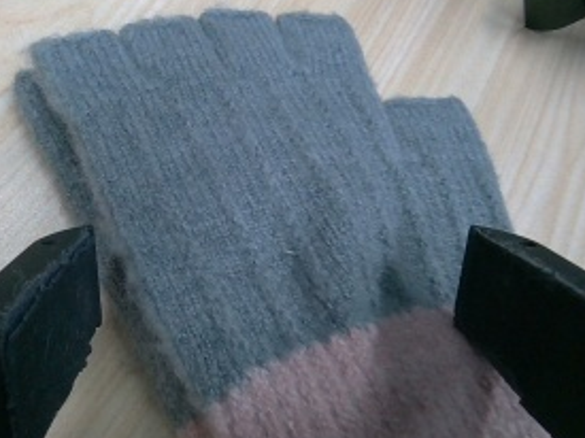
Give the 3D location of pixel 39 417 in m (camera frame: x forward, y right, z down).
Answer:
(0.065, -0.038, 0.030)

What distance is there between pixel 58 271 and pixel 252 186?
5.2 centimetres

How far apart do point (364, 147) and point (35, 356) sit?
97mm

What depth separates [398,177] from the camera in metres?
0.129

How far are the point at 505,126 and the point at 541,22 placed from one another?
0.052 metres

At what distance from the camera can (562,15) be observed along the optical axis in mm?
189

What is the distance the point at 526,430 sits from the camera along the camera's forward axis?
98mm

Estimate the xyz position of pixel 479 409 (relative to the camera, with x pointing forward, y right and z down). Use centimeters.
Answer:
(9.8, 3.8, 3.9)

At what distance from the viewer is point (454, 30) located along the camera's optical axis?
0.619 feet

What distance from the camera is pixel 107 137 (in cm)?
10.6

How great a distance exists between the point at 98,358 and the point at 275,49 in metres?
0.100

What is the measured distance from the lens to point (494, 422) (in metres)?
0.098

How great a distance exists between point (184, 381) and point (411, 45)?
0.481 feet

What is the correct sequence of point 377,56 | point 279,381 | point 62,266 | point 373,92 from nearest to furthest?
point 62,266 → point 279,381 → point 373,92 → point 377,56

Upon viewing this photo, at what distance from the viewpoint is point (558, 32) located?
20.7 centimetres

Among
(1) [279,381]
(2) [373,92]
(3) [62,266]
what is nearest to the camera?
(3) [62,266]

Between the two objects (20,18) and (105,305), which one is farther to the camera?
(20,18)

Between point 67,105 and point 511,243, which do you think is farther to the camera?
point 67,105

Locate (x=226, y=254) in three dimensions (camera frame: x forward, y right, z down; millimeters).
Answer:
(100, -15, 8)

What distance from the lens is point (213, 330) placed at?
92 mm

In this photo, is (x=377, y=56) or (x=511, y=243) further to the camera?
(x=377, y=56)

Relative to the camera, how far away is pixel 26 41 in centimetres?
13.0
